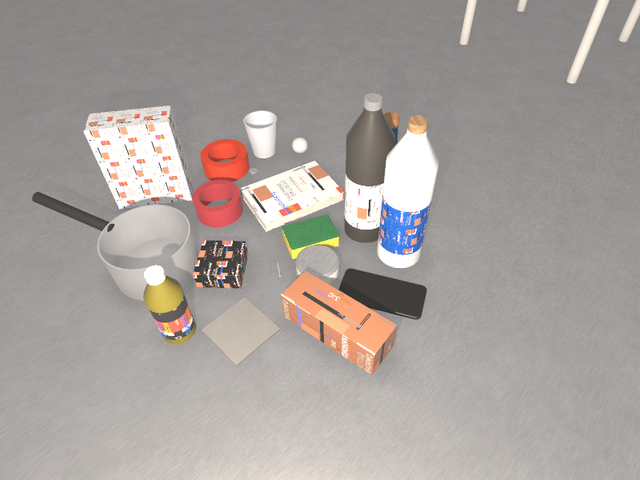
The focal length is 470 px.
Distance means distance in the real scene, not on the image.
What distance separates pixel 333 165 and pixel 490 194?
377 millimetres

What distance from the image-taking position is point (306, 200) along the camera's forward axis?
1.04 metres

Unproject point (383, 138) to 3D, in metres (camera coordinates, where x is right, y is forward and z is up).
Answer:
(0.110, 0.805, 0.176)

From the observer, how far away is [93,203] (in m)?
1.08

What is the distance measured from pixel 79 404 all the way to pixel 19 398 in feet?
0.34

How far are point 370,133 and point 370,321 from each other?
0.32 m

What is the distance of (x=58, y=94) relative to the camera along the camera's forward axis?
142.4 cm

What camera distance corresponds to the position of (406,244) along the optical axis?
34.59 inches

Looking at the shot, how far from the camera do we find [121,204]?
1.06 meters

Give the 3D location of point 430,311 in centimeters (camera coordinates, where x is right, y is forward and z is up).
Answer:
(20.4, 85.9, -13.2)

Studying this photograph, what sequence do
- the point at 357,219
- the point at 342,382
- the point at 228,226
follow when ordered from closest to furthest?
the point at 342,382
the point at 357,219
the point at 228,226

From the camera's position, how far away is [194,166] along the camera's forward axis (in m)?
1.17

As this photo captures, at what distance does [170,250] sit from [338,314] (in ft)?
1.33

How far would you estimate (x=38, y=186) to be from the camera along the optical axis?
1.13 metres

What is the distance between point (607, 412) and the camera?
72.5cm

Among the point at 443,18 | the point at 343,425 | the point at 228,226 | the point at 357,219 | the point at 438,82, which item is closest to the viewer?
the point at 343,425

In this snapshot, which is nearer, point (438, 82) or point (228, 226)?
point (228, 226)

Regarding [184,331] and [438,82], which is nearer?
[184,331]

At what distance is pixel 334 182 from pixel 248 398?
1.730 feet

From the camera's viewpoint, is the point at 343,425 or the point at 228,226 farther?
the point at 228,226

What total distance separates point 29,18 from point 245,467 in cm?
194.5

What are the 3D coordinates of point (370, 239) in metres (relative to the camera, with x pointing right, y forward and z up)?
(0.104, 0.972, 0.001)

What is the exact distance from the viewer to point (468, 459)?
0.68 m
